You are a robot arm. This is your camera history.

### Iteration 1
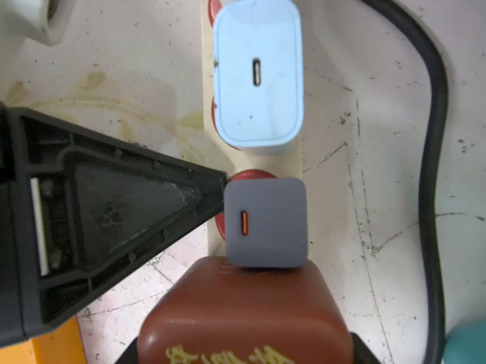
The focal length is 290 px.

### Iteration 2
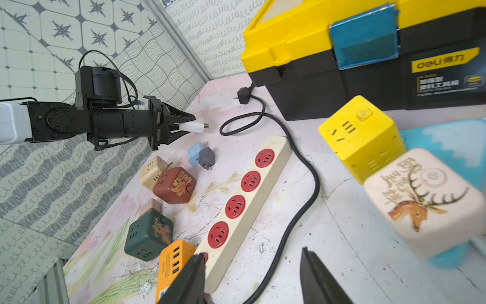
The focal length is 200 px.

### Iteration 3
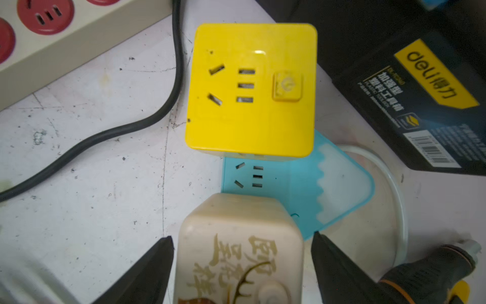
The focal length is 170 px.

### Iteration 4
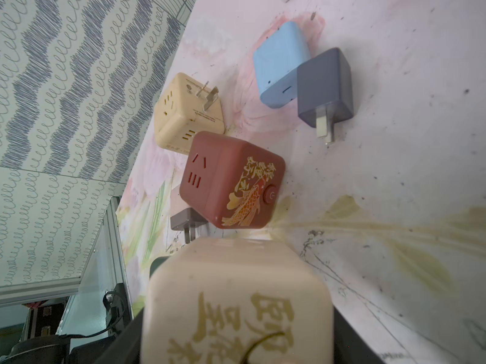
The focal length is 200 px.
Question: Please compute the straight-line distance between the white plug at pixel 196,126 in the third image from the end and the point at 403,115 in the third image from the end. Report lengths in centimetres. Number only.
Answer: 41.5

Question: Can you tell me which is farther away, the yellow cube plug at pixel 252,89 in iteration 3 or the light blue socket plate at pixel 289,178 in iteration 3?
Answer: light blue socket plate

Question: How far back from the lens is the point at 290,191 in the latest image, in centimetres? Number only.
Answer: 16.2

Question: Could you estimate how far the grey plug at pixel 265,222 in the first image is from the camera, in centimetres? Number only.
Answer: 9.9

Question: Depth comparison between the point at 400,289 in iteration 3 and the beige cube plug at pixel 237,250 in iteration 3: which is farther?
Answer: point at 400,289 in iteration 3

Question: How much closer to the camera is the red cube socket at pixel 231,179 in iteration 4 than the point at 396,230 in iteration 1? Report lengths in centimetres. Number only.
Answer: 2.3

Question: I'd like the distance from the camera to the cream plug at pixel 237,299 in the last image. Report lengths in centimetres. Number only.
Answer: 5.8

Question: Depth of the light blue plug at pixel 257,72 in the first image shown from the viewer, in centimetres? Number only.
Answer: 9.2

